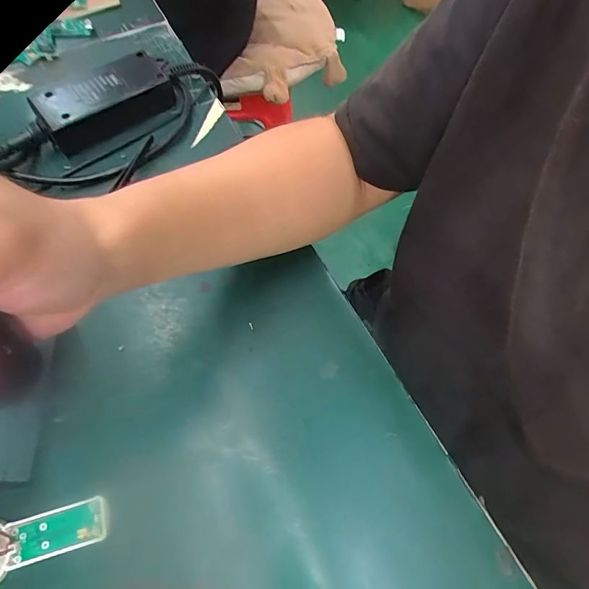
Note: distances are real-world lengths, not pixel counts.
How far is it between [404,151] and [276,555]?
27.8cm

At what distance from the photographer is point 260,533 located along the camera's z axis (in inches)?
10.16

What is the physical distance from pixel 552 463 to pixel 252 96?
79.2 cm

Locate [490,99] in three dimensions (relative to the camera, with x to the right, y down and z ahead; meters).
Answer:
(0.107, -0.107, 0.221)

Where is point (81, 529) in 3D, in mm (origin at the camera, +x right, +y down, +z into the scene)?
(-127, 140, 240)

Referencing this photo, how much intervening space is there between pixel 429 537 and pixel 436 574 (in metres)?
0.019

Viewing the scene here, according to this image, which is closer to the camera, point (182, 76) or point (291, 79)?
point (182, 76)

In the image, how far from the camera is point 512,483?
30.0 cm

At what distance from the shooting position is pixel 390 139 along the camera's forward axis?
0.913 feet

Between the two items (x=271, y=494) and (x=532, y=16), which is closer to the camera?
(x=532, y=16)

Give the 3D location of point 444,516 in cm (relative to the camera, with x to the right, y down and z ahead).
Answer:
(9.6, 14.3, 25.9)

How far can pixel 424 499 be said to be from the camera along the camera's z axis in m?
0.265

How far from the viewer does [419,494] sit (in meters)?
0.267

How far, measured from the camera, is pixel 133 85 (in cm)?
36.3

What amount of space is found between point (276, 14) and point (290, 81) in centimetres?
16.3

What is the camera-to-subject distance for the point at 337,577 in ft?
0.818

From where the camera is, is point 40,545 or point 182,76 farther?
point 182,76

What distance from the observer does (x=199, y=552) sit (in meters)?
0.248

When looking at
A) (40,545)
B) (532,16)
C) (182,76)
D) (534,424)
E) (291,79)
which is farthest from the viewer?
(291,79)

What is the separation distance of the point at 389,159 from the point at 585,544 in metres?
0.275

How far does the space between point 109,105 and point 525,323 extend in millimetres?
377

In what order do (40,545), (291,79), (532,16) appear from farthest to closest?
(291,79), (40,545), (532,16)

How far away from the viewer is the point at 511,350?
10.88 inches
